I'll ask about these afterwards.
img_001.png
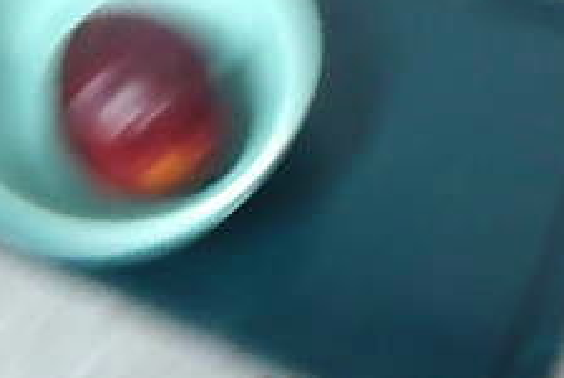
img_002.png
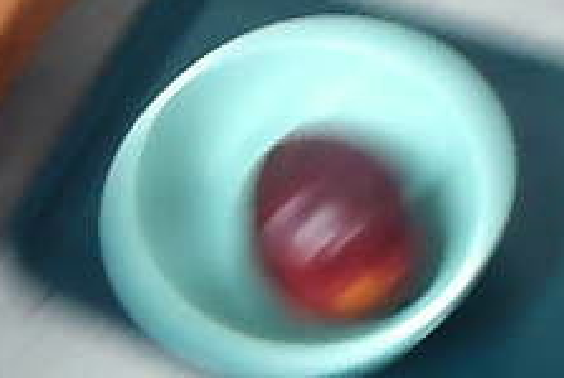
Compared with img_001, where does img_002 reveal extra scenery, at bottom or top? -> top
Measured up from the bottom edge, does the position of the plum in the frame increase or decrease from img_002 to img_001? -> increase
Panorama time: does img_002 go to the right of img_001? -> no
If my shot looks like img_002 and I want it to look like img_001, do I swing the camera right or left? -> right
